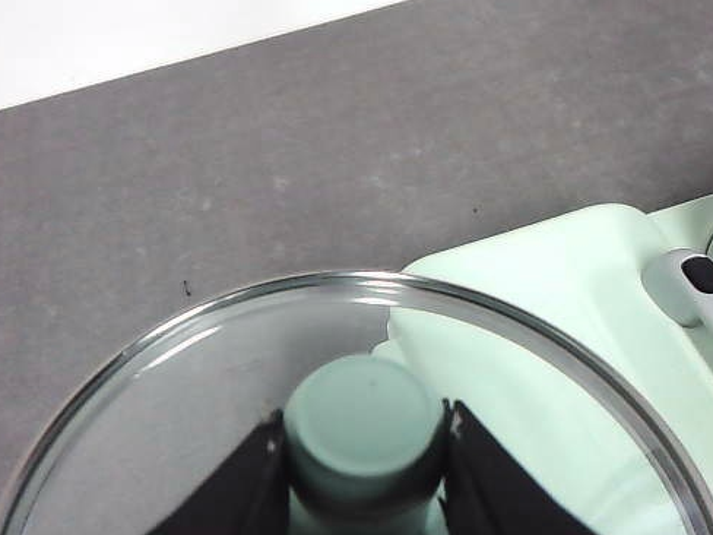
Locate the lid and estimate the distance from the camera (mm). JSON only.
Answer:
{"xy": [180, 401], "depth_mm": 174}

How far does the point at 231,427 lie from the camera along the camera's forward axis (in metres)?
0.172

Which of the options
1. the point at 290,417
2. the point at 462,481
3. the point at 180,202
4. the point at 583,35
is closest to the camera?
the point at 462,481

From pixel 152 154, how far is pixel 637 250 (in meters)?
0.421

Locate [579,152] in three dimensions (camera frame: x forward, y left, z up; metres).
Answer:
(0.551, -0.185, 0.095)

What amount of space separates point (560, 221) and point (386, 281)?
23.8cm

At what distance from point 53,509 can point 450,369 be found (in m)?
0.105

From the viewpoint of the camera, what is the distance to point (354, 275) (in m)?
0.197

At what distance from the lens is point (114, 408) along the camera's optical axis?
169 mm

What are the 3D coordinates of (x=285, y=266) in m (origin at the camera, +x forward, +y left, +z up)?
(0.514, 0.055, 0.001)

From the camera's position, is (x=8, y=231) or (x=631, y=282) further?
(x=8, y=231)

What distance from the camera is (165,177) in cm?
58.5

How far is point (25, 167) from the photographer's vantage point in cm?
61.0

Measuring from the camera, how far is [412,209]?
0.534 meters

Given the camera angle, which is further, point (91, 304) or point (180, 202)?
point (180, 202)

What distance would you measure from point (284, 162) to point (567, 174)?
239 mm

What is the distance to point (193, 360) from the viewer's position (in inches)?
7.07

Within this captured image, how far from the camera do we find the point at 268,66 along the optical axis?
0.660 m
